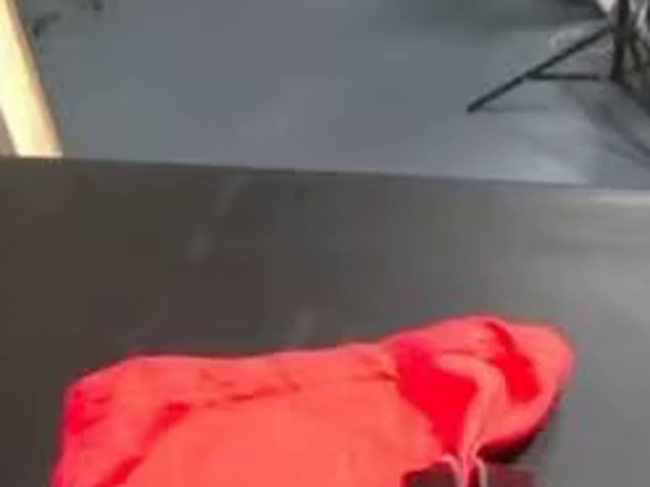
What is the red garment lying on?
A dark, flat tabletop
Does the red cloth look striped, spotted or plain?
Plain, with some creases
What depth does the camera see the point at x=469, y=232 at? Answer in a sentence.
In this image, the depth of the point at x=469, y=232 is roughly 31.3 centimeters.
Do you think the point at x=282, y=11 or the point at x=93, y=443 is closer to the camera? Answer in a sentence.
Looking at the point at x=282, y=11 and the point at x=93, y=443, the camera sits closer to the point at x=93, y=443.
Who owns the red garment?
Can't tell from the photo
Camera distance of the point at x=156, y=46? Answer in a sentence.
The picture puts the point at x=156, y=46 at a depth of 283.7 centimeters.
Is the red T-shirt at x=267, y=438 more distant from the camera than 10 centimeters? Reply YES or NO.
YES
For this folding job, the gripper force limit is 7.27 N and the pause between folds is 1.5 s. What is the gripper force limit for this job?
7.27 N
